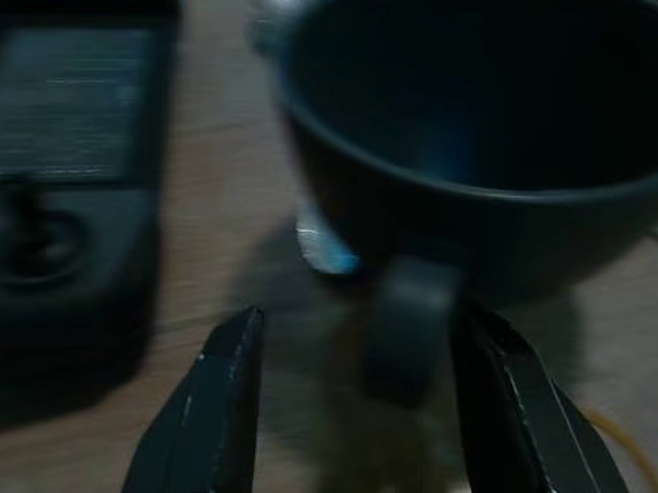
> Pixel (x=175, y=100) nearer to the lens than pixel (x=497, y=373)?
no
> Pixel (x=215, y=406) nearer to the lens than pixel (x=23, y=482)?
yes
> Pixel (x=179, y=360) nearer to the lens than pixel (x=278, y=209)?
yes
> Please tell me the depth of pixel (x=273, y=436) as seen from the camera. I need it in centimetres. Number only.
13.3
> Estimate, in the real 3D scene, the distance from pixel (x=278, y=209) to pixel (x=23, y=482). I need it in centimetres. Number only.
10.3
> How far off is pixel (x=273, y=436) from pixel (x=179, y=360) in centimetres? Number only.
3.4
